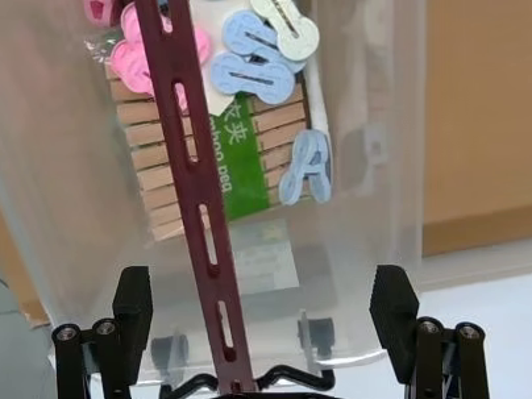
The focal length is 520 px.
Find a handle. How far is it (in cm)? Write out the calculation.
Position in the image: (199, 195)
Edges: (168, 156), (212, 146)
Apparent size = √((212 − 168)² + (156 − 146)²) = 45 px
Physical size ≈ 1.7 cm
Distance from the camera = focal length × physical size ÷ apparent size = 520 × 1.7 ÷ 45 = 19.6 cm
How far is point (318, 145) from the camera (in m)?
0.344
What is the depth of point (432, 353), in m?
0.145
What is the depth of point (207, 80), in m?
0.314
